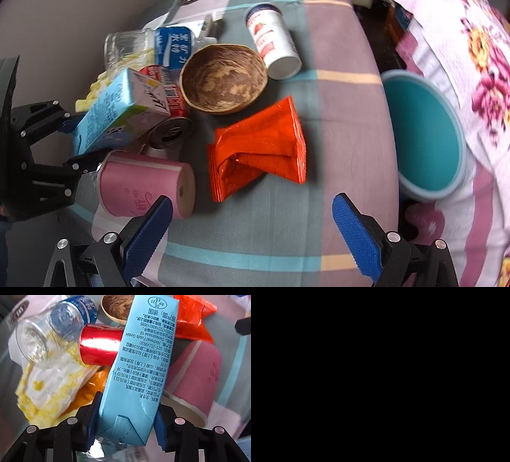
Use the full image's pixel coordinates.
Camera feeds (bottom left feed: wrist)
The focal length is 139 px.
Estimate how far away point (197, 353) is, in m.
0.129
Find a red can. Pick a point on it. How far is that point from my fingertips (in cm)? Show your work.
Where the fingertips would meet: at (124, 397), depth ≈ 13.1 cm
Red can: at (99, 344), depth ≈ 15.2 cm
Ahead = object depth - fingertip depth = 15.2 - 13.1 = 2.1 cm
Right of the fingertips ≈ -2.8 cm
Down from the fingertips ≈ -5.4 cm
Distance = √(ahead² + right² + down²) = √(2.1² + (-2.8)² + (-5.4)²) = 6.4 cm
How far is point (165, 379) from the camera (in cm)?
9.1
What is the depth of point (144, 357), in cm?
9.2
